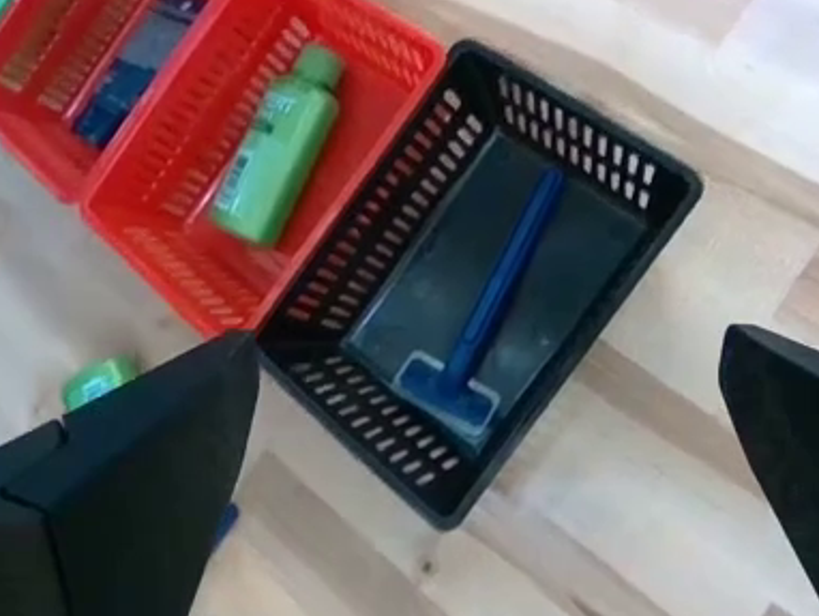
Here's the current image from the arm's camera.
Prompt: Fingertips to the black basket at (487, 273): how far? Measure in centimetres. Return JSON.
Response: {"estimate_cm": 20}

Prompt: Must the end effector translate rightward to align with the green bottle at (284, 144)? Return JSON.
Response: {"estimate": false}

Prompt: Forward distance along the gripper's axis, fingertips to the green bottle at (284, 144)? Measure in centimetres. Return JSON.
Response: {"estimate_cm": 23}

